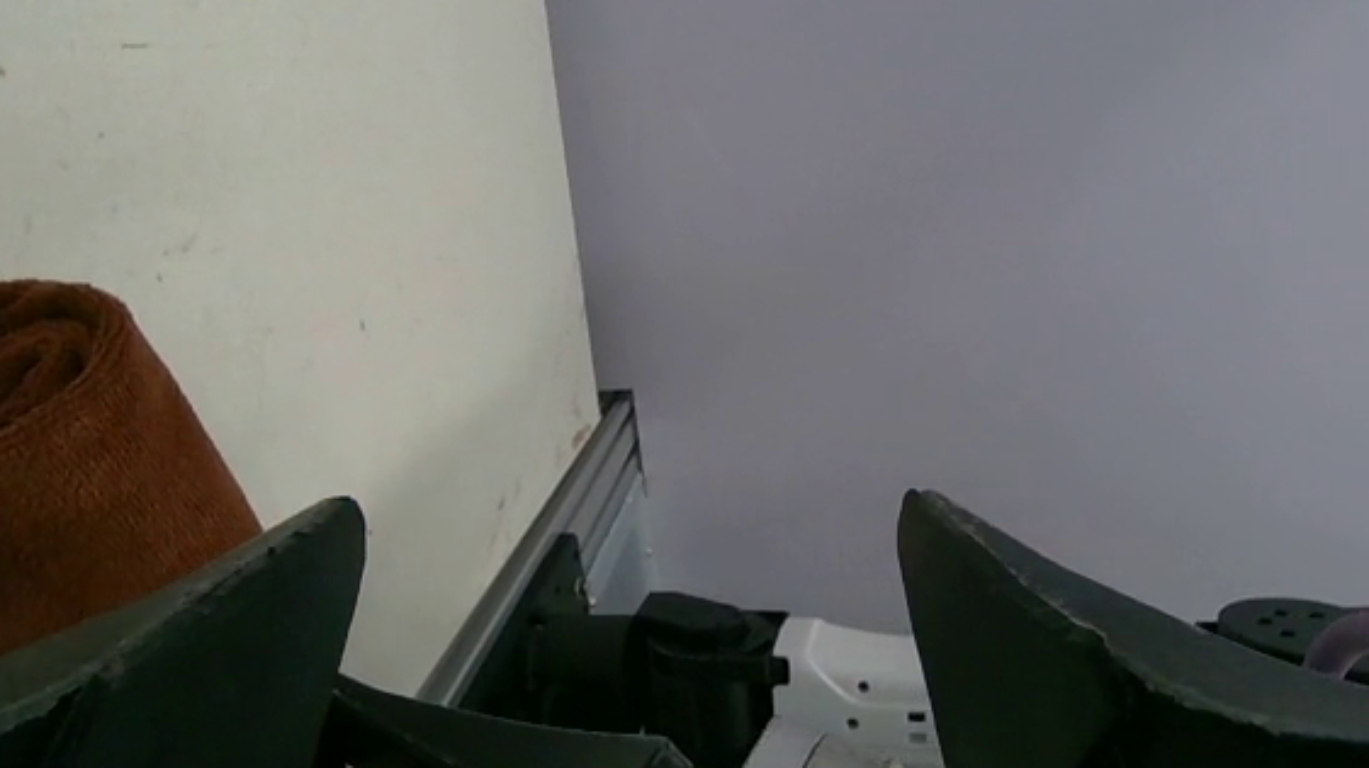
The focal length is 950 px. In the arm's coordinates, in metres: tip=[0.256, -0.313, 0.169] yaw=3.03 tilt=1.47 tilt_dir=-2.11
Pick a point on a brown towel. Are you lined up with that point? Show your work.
Brown towel: pixel (62, 482)
Where the gripper would land if it went straight down: (111, 521)
Error right in the picture ≈ -0.009 m
Error up in the picture ≈ 0.005 m
Picture right, in the arm's axes = (cos(yaw), sin(yaw)) = (cos(3.03), sin(3.03)) = (-0.994, 0.111)
Picture up, in the arm's axes = (-sin(yaw), cos(yaw)) = (-0.111, -0.994)
Move = error right · picture right + error up · picture up = -0.009 · (-0.994, 0.111) + 0.005 · (-0.111, -0.994) = (0.008, -0.006) m
New position = tip + move = (0.256, -0.313) + (0.008, -0.006) = (0.264, -0.319) m
Length of the move = √(0.008² + (-0.006)²) = 0.010 m
Lined up (within 0.02 m)? 0.010 < 0.02, so yes
